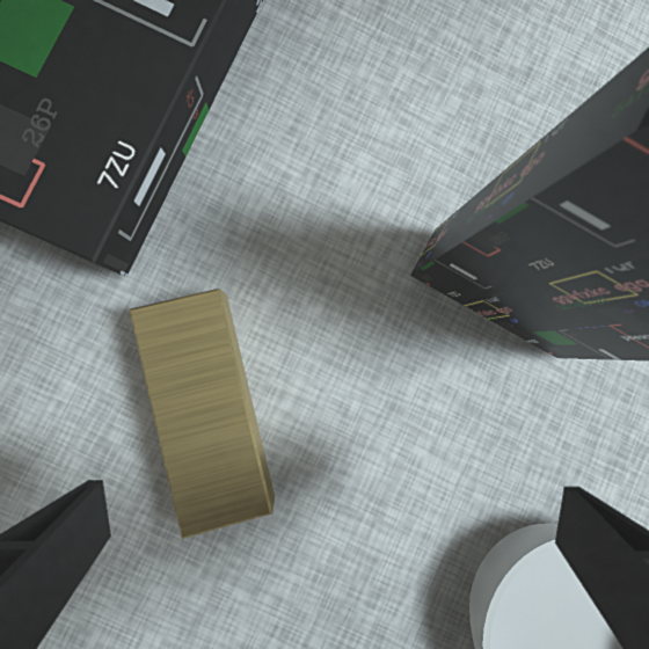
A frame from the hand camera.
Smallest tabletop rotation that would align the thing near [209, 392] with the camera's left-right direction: 76 degrees
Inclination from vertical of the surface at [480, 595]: 10 degrees
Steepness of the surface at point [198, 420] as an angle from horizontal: 0 degrees
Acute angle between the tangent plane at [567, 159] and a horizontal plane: 90 degrees
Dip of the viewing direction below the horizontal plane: 84 degrees
